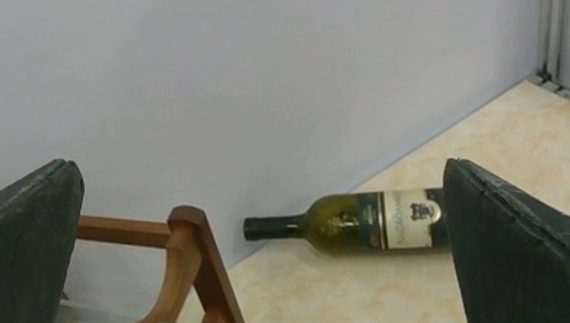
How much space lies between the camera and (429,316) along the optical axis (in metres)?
0.72

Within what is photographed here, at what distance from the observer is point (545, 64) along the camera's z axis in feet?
3.37

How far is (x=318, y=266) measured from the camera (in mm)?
803

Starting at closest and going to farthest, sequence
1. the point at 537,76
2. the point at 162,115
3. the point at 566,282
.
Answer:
the point at 566,282 → the point at 162,115 → the point at 537,76

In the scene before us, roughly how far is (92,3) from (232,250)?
15.09 inches

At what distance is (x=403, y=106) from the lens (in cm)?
89.0

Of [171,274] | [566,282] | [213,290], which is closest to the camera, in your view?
[566,282]

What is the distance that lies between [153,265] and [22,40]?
0.33 metres

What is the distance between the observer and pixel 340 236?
30.45 inches

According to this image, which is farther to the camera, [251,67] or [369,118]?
[369,118]

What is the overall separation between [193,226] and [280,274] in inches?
12.26

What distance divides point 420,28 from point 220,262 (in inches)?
17.76

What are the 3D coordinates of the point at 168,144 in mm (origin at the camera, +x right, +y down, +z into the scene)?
(-130, -19, 695)

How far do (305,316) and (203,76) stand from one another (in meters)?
0.30

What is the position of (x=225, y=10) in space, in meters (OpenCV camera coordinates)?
(-0.064, -0.160, 0.653)

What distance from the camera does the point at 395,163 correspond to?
0.92m

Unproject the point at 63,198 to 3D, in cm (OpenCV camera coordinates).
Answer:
(-4.8, 0.8, 13.7)

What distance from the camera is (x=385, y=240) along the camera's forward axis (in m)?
0.75

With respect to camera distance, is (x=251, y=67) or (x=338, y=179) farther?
(x=338, y=179)

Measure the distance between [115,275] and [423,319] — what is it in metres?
0.35

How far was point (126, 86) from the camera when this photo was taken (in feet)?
2.08

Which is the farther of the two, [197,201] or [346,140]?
[346,140]

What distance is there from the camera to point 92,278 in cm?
72.7
